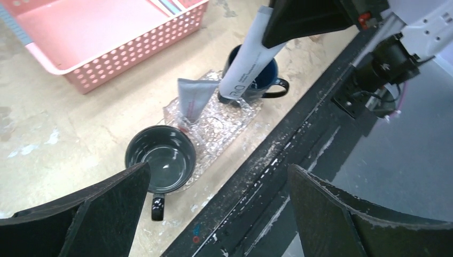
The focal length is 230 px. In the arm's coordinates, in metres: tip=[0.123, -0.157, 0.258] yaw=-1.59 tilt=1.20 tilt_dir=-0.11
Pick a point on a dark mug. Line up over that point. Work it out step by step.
Dark mug: at (266, 80)
Where the gripper would land: (190, 195)
Gap right in the picture ≈ 0.120 m
Gap up in the picture ≈ 0.199 m
Picture right, in the arm's axes = (cos(yaw), sin(yaw)) = (cos(-1.59), sin(-1.59)) = (-0.019, -1.000)
Picture up, in the arm's axes = (-sin(yaw), cos(yaw)) = (1.000, -0.019)
Move = gap right × picture right + gap up × picture up = 0.120 × (-0.019, -1.000) + 0.199 × (1.000, -0.019) = (0.197, -0.124) m
Goal = tip + move = (0.123, -0.157) + (0.197, -0.124) = (0.320, -0.281) m
Distance to move = √(0.197² + (-0.124)²) = 0.233 m
Lined up before the move (within 0.02 m)? 0.233 ≥ 0.02, so no
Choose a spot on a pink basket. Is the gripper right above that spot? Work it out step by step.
Pink basket: at (88, 37)
Where the gripper would land: (190, 195)
Gap right in the picture ≈ -0.205 m
Gap up in the picture ≈ 0.275 m
Picture right, in the arm's axes = (cos(yaw), sin(yaw)) = (cos(-1.59), sin(-1.59)) = (-0.019, -1.000)
Picture up, in the arm's axes = (-sin(yaw), cos(yaw)) = (1.000, -0.019)
Move = gap right × picture right + gap up × picture up = -0.205 × (-0.019, -1.000) + 0.275 × (1.000, -0.019) = (0.279, 0.200) m
Goal = tip + move = (0.123, -0.157) + (0.279, 0.200) = (0.402, 0.043) m
Distance to move = √(0.279² + 0.200²) = 0.343 m
Lined up (within 0.02 m)? 0.343 ≥ 0.02, so no
